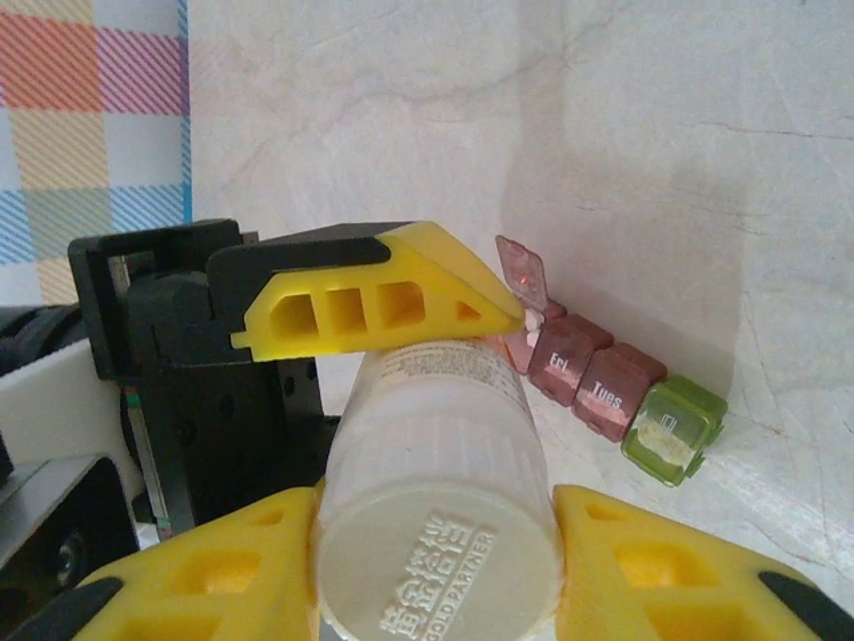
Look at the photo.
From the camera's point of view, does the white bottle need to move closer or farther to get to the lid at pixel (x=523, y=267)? farther
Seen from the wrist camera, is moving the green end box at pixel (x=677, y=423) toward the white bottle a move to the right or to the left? left
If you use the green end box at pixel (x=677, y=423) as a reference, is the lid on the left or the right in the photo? left
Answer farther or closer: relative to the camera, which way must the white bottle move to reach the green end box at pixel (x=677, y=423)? farther
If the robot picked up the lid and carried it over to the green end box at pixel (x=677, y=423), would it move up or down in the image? down
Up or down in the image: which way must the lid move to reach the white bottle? down
